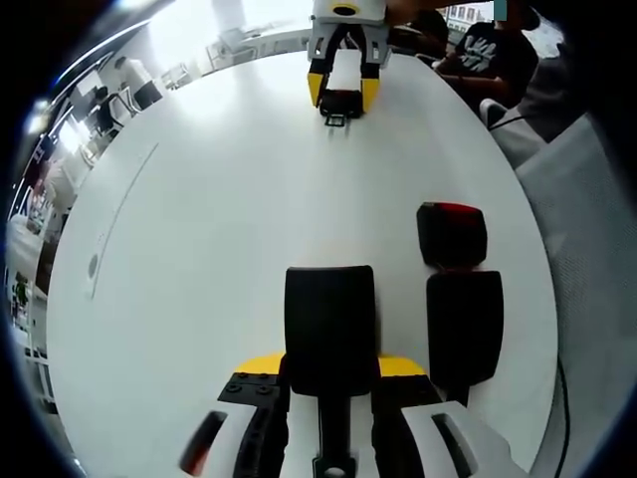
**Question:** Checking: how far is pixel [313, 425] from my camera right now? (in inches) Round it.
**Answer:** Its depth is about 4 in.

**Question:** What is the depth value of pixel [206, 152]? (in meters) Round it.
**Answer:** The depth is 0.20 m.

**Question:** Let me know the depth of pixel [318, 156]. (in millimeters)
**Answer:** Roughly 182 mm from the viewpoint.

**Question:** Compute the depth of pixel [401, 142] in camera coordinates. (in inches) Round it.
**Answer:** About 7 in from the camera.

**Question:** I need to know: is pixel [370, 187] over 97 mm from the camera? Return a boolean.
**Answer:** True

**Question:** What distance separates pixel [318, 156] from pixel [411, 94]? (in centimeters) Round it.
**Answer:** About 21 cm, straight-line.

